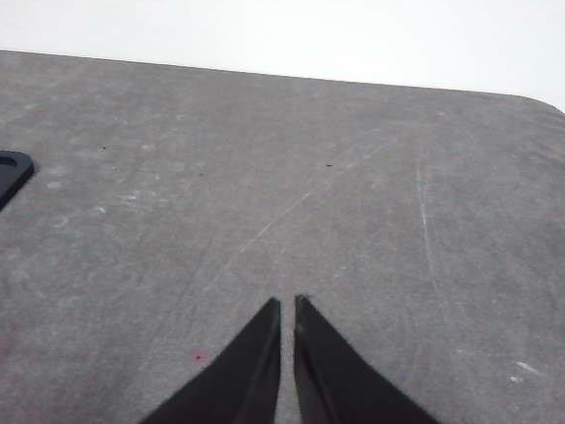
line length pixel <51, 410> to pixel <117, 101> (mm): 410
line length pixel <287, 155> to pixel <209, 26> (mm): 306
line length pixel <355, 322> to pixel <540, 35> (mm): 601
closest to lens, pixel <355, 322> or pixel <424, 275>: pixel <355, 322>
